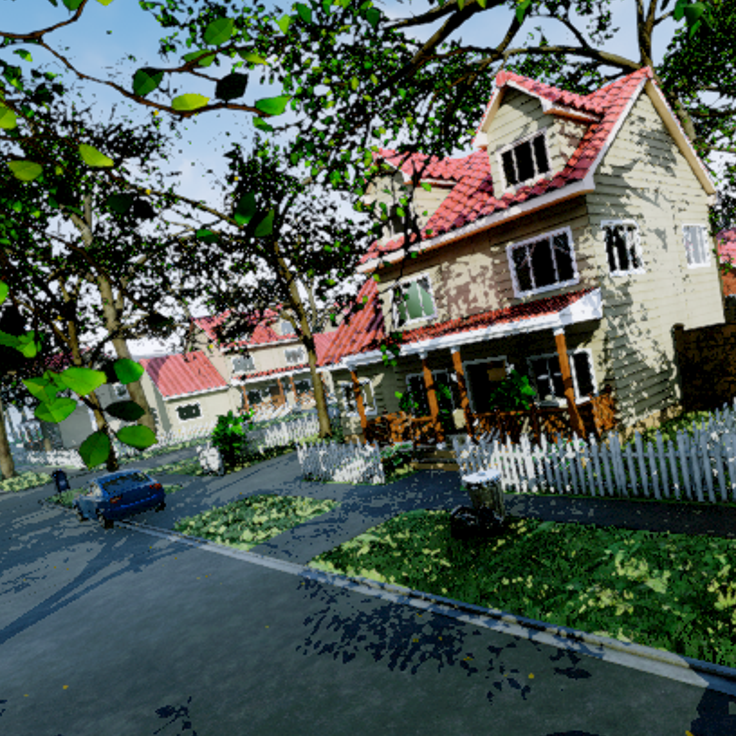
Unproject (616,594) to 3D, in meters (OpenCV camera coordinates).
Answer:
(3.07, 2.80, 6.63)

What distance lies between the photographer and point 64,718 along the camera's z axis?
7.13 meters

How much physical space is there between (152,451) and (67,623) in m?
32.0

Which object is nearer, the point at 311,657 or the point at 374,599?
the point at 311,657

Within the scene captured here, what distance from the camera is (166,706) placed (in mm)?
6804

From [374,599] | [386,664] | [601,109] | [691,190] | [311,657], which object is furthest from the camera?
[691,190]

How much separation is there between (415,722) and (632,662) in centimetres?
223

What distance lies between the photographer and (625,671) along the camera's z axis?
5.24m

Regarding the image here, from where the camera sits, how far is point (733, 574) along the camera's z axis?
6289mm

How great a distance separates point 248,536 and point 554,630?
28.0ft

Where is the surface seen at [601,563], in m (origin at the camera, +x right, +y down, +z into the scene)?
(3.26, 2.73, 7.51)

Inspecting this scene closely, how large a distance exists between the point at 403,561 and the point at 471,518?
1.38 meters

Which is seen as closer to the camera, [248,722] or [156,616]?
[248,722]

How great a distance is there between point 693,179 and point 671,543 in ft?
47.9

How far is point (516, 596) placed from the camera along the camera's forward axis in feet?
23.7

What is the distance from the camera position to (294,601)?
903 cm

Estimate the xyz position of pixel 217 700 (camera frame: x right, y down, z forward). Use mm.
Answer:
(-1667, 3800, 6637)

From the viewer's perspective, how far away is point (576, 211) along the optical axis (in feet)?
44.5

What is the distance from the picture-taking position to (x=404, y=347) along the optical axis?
16071mm

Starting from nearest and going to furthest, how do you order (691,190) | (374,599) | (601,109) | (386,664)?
(386,664), (374,599), (601,109), (691,190)

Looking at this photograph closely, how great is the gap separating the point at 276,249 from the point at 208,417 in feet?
88.0

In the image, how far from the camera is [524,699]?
522 centimetres

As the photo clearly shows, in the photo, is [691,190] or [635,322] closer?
[635,322]
